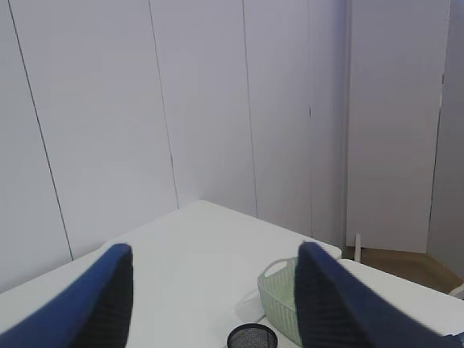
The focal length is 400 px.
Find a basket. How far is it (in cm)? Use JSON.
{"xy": [276, 287], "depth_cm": 86.3}
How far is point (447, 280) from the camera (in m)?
1.928
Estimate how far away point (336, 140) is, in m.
2.016
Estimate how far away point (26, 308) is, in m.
0.970
